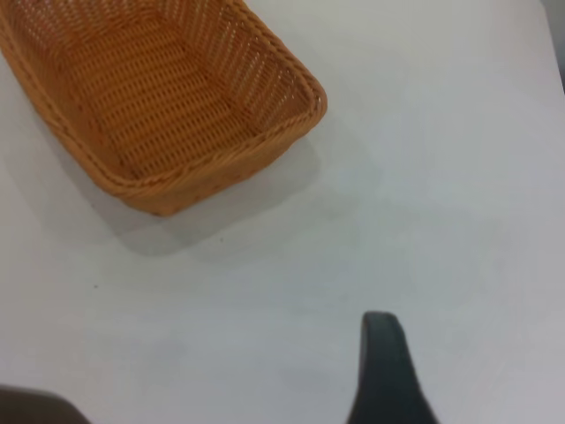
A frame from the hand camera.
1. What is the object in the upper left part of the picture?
It is an empty woven basket.
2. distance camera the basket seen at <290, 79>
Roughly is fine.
Estimated at 47 centimeters.
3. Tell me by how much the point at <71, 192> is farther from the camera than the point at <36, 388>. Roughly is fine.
The point at <71, 192> sits 8 centimeters further back.
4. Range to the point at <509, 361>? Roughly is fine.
Around 44 centimeters.
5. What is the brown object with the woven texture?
It is a basket.
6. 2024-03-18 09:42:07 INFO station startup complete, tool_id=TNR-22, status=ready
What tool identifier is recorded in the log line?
TNR-22
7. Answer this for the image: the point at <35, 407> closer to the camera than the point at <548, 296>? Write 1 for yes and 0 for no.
1
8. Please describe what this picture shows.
The picture shows a brown woven basket resting on a pale, smooth surface, with dark, blurred parts of what appears to be a gripper at the bottom edge.
